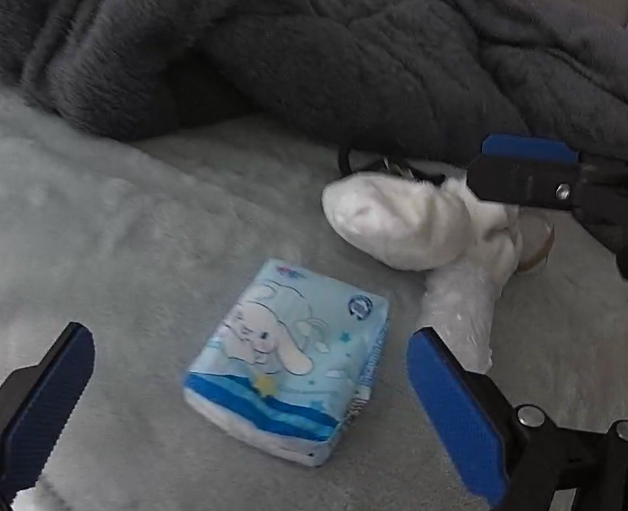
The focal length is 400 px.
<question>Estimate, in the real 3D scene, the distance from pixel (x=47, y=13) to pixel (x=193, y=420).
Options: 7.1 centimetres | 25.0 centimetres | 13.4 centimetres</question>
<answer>25.0 centimetres</answer>
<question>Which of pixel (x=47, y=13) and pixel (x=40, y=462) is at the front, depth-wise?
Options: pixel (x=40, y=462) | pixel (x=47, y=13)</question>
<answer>pixel (x=40, y=462)</answer>
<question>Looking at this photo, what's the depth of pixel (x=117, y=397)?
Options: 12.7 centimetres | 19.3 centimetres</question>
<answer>12.7 centimetres</answer>
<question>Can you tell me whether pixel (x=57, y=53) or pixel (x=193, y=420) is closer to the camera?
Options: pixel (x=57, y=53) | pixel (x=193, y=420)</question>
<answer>pixel (x=193, y=420)</answer>
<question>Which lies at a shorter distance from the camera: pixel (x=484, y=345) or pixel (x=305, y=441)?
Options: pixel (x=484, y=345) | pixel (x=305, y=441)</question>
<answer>pixel (x=305, y=441)</answer>
